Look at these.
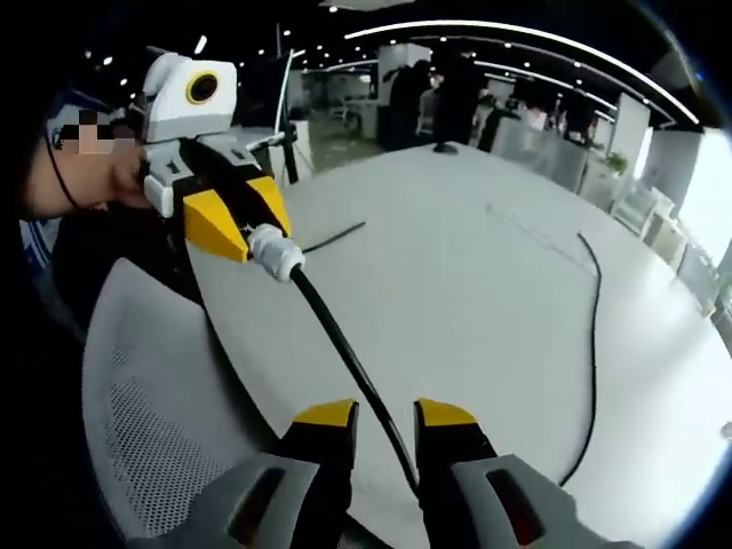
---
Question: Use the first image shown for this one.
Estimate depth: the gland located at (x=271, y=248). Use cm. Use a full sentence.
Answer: From the lens, the gland located at (x=271, y=248) is about 10.3 cm away.

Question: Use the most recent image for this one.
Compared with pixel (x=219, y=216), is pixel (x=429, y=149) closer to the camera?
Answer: no

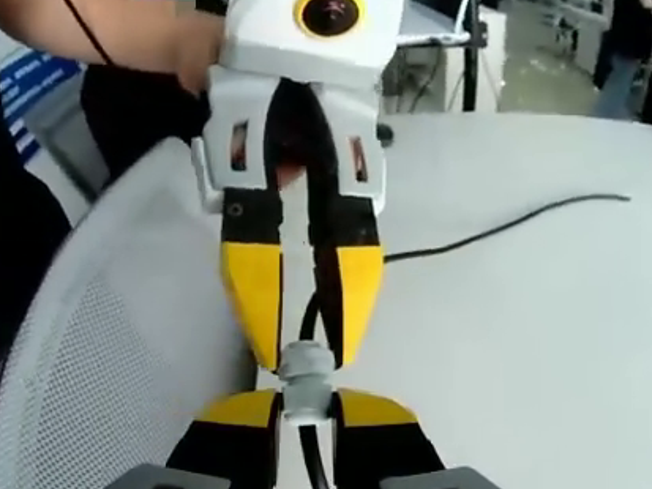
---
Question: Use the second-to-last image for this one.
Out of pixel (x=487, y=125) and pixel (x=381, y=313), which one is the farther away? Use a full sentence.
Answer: Looking at pixel (x=487, y=125) and pixel (x=381, y=313), the one further back is pixel (x=487, y=125).

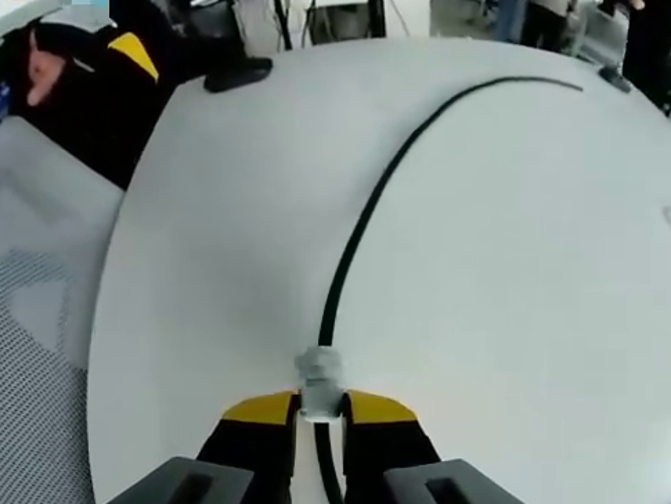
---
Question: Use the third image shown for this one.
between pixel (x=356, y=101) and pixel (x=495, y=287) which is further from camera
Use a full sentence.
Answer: Between pixel (x=356, y=101) and pixel (x=495, y=287), the more distant from the lens is pixel (x=356, y=101).

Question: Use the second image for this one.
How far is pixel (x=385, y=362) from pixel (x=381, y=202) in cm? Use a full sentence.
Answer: Going straight from pixel (x=385, y=362) to pixel (x=381, y=202) covers 17.7 cm.

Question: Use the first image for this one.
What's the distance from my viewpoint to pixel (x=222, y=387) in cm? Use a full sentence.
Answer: Relative to the camera, pixel (x=222, y=387) sits at a depth of 22.6 cm.

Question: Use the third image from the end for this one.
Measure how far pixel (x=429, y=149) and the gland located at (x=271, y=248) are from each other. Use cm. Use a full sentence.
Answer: Taking depth into account, pixel (x=429, y=149) and the gland located at (x=271, y=248) are 100.1 cm apart.

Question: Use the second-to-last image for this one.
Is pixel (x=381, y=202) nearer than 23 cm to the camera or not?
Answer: yes

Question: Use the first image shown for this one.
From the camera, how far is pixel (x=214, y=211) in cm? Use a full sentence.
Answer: Pixel (x=214, y=211) sits 9.5 cm from the camera.

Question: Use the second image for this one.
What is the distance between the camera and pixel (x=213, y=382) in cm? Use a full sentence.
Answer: Pixel (x=213, y=382) has a depth from the camera of 27.0 cm.

